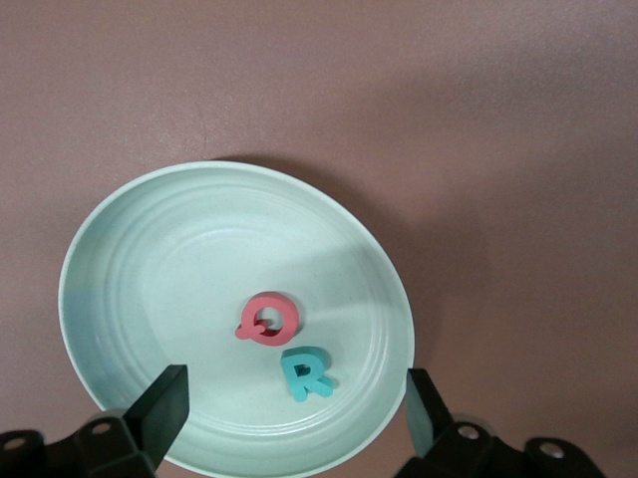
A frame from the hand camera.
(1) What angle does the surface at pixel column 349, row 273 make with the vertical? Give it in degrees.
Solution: 79 degrees
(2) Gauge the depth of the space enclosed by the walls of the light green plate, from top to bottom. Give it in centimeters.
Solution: 2.5 cm
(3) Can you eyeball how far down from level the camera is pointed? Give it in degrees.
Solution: 72 degrees
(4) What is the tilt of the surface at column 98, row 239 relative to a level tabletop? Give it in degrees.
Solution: 61 degrees
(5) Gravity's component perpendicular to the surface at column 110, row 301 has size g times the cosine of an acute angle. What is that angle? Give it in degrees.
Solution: 23 degrees
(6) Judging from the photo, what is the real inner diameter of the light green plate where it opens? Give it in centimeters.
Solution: 19.0 cm
